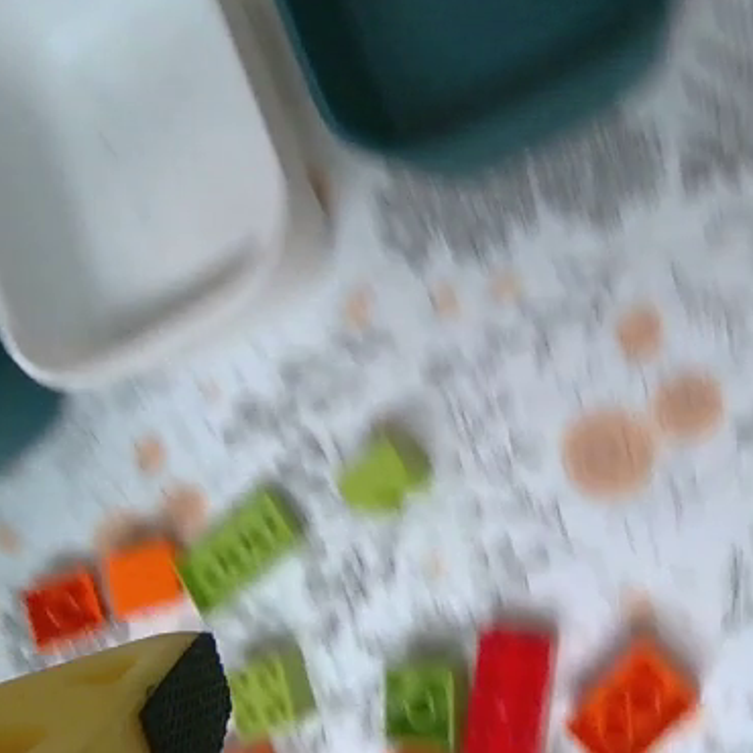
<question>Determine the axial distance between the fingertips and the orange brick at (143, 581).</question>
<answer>0.234 m.</answer>
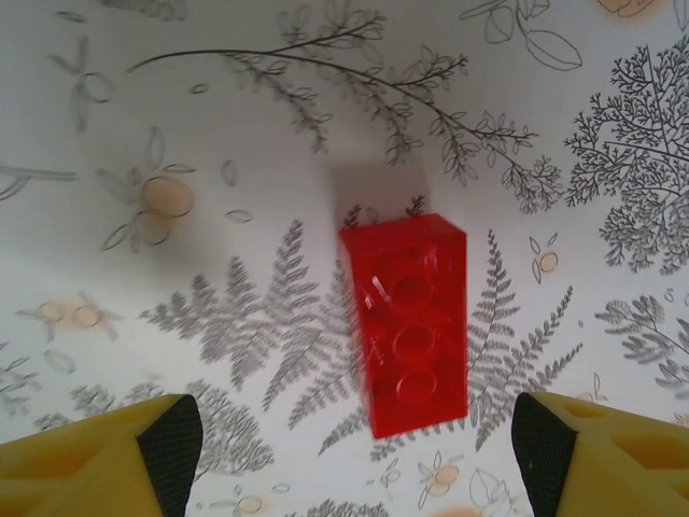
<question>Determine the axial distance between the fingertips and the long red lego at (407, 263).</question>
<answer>0.029 m.</answer>
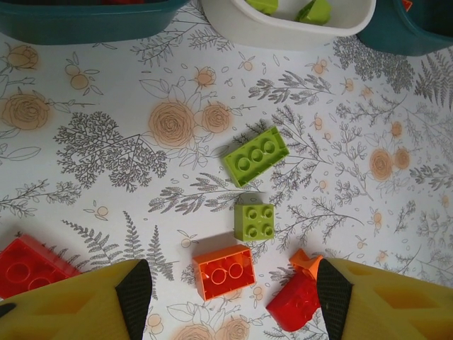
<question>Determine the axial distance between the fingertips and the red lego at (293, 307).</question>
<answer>0.107 m.</answer>
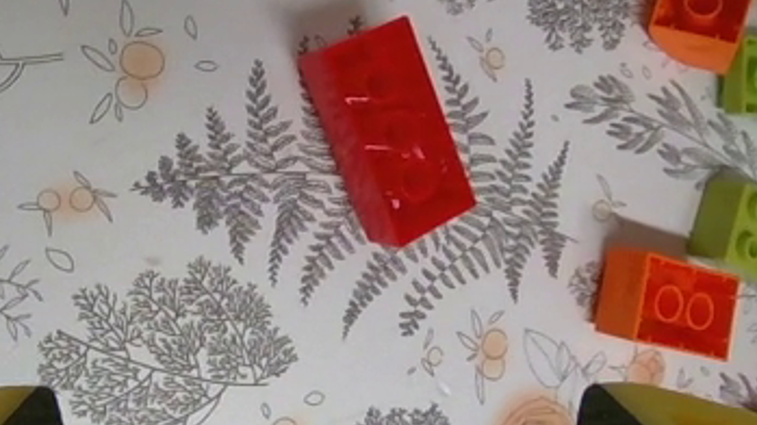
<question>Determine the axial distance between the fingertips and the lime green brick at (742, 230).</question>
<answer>0.200 m.</answer>
